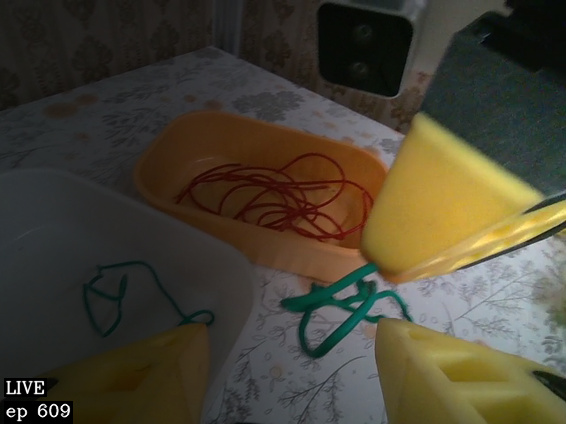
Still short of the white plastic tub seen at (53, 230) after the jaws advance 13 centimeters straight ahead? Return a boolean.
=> True
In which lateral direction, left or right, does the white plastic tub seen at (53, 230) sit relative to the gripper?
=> Left
